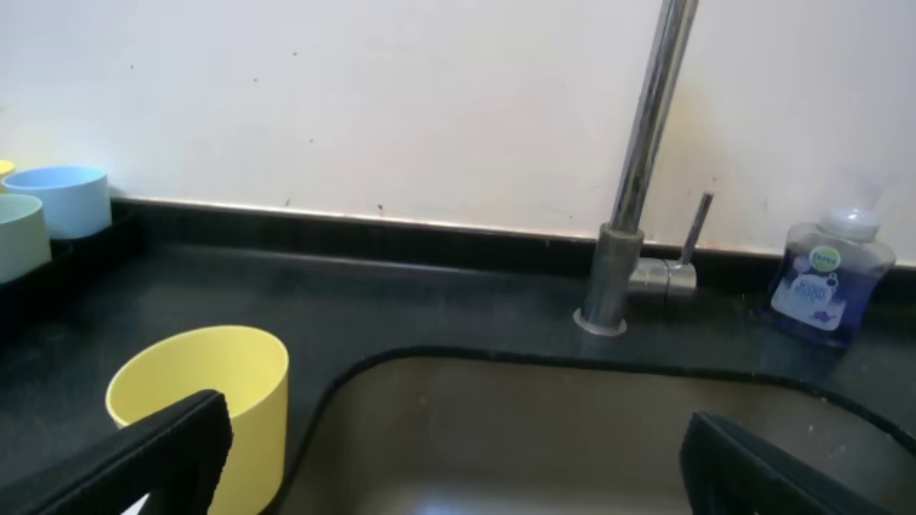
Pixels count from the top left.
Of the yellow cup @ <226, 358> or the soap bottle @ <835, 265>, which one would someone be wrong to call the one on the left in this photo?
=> the soap bottle
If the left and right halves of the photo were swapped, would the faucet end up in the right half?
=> no
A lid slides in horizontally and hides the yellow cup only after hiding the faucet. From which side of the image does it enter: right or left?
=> right
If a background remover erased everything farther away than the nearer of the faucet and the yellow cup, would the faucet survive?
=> no
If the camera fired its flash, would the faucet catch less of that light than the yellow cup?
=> yes
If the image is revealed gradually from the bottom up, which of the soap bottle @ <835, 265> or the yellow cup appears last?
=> the soap bottle
